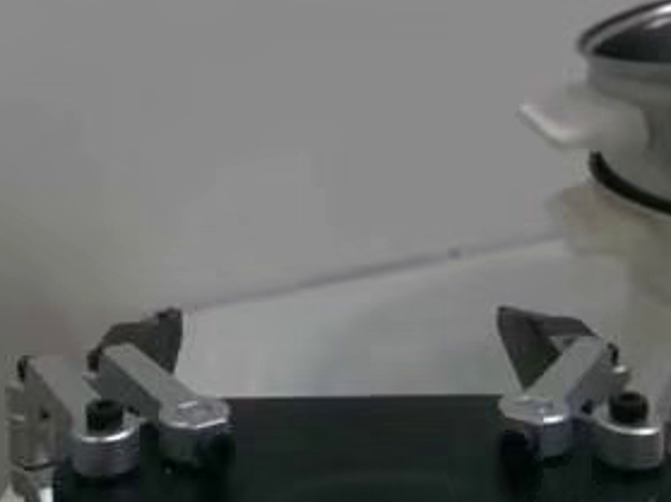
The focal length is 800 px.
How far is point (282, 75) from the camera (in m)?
0.73
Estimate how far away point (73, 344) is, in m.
0.81
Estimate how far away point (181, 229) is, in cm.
77.4
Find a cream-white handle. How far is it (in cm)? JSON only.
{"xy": [578, 118], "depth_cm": 40.2}
